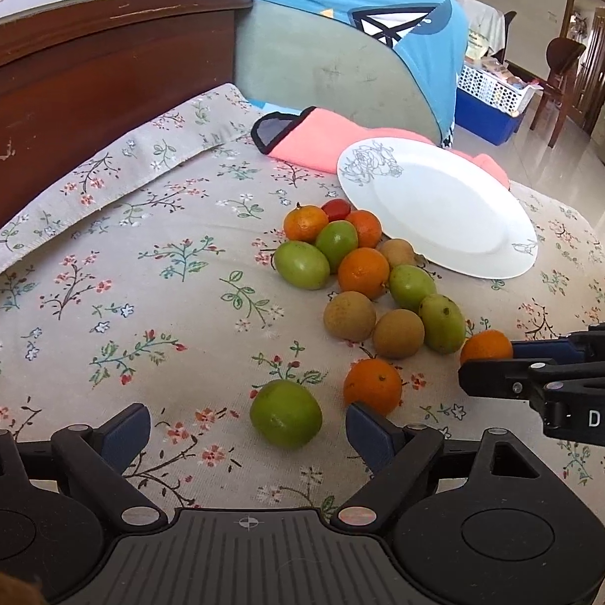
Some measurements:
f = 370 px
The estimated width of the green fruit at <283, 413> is thirty-one millimetres.
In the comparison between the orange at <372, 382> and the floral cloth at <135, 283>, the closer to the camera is the orange.
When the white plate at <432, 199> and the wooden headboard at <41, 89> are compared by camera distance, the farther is the white plate.
